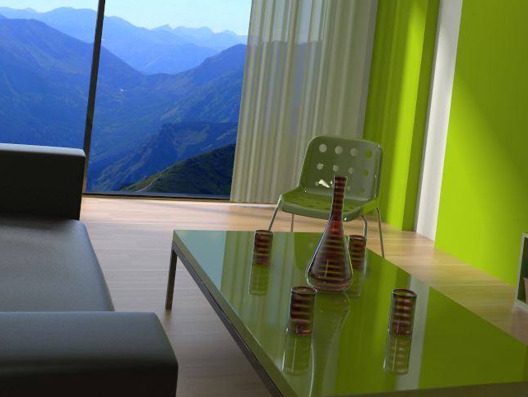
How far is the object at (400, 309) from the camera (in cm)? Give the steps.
Edge pixels: (405, 289), (400, 335)
Actual size: about 14.1 cm
Size in pixels = sqrt((405 - 400)^2 + (335 - 289)^2) = 46 px
Focal length: about 730 px
Distance from the camera = focal length * actual size / size in pixels = 730 * 14.1 / 46 = 223.8 cm
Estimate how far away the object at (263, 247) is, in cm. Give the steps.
Edge pixels: (264, 229), (261, 265)
Actual size: about 13.7 cm
Size in pixels = sqrt((264 - 261)^2 + (265 - 229)^2) = 36 px
Distance from the camera = focal length * actual size / size in pixels = 730 * 13.7 / 36 = 277.8 cm
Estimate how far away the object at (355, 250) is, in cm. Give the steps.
Edge pixels: (357, 234), (354, 269)
Actual size: about 13.6 cm
Size in pixels = sqrt((357 - 354)^2 + (269 - 234)^2) = 35 px
Distance from the camera = focal length * actual size / size in pixels = 730 * 13.6 / 35 = 283.7 cm
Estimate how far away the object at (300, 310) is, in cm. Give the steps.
Edge pixels: (304, 286), (298, 335)
Actual size: about 14.1 cm
Size in pixels = sqrt((304 - 298)^2 + (335 - 286)^2) = 49 px
Distance from the camera = focal length * actual size / size in pixels = 730 * 14.1 / 49 = 210.1 cm
